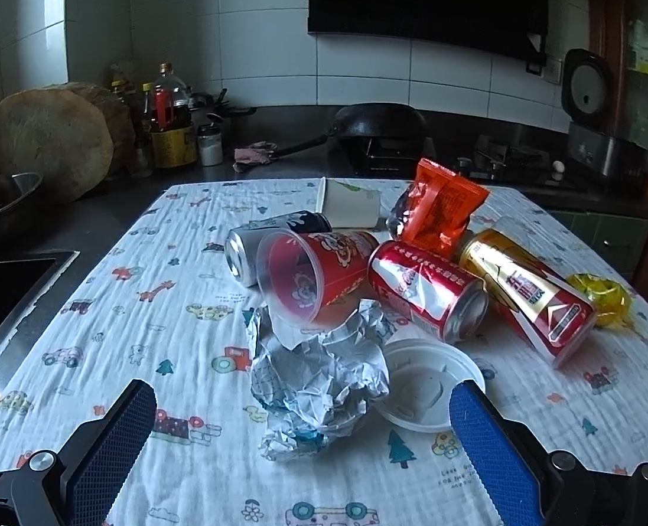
the spot at [506, 206] or the spot at [534, 327] farther away: The spot at [506, 206]
camera depth of the spot at [419, 366]: 28.4 cm
3D dist the spot at [534, 327] to the spot at [506, 206]: 46.1 cm
Euclidean the spot at [118, 140]–the spot at [369, 375]: 76.1 cm
distance from camera to the spot at [38, 213]: 58.9 cm
camera range gap the spot at [118, 140] over the spot at [369, 375]: 45.9 cm
depth reading for the spot at [397, 318]: 35.1 cm
